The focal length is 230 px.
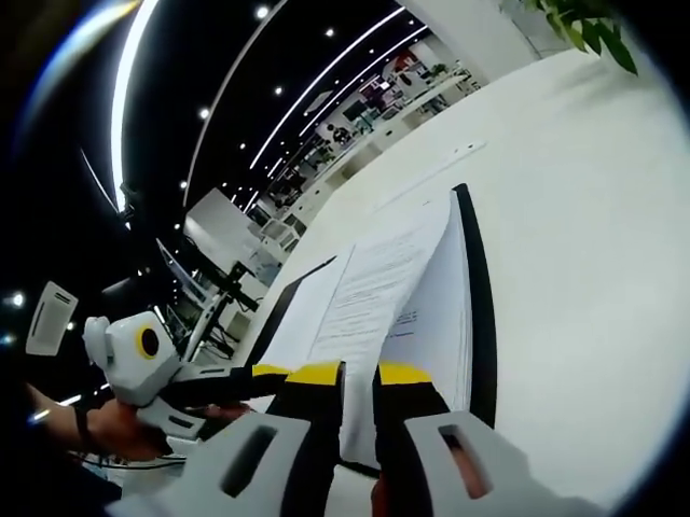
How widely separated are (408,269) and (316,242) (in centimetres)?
46.1

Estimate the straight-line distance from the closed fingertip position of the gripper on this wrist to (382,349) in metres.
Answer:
0.058

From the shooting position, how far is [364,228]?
1.417 ft

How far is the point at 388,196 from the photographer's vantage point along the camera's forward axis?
18.08 inches

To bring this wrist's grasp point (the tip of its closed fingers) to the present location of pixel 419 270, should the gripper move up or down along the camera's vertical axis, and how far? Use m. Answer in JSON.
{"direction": "up", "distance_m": 0.055}

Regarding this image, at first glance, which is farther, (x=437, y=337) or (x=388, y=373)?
(x=437, y=337)

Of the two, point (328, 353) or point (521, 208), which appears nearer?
point (521, 208)

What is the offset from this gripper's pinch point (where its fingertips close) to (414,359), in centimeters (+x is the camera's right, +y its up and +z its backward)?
(3.9, -0.7, -2.3)

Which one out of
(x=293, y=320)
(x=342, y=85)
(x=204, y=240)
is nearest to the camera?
(x=293, y=320)

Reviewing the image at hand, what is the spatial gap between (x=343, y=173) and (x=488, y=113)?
2.763 meters

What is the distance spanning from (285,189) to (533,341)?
17.691 ft

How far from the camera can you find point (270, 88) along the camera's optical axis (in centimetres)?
307.5

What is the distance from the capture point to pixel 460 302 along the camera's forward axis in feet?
0.498

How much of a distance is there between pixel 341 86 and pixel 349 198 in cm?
582.1

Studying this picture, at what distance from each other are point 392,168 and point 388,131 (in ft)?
5.714

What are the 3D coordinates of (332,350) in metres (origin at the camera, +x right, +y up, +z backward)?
(-0.022, -0.092, -0.228)

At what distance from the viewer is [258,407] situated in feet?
0.835

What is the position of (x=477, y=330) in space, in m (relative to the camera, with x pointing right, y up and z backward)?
(0.083, -0.045, -0.133)

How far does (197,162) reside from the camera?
118.70 inches

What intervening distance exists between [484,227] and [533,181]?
8.1 centimetres

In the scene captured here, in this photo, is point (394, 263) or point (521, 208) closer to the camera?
point (521, 208)

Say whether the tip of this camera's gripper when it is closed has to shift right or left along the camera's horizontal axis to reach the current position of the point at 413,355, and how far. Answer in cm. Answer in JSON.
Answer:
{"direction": "right", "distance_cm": 3.9}

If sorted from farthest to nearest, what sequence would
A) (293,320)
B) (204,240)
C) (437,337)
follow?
(204,240)
(293,320)
(437,337)

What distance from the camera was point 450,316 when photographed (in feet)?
0.496

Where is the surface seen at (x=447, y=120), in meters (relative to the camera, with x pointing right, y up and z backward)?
(0.295, 0.449, -0.566)

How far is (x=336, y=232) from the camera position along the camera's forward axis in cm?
56.7

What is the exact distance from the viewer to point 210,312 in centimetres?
51.3
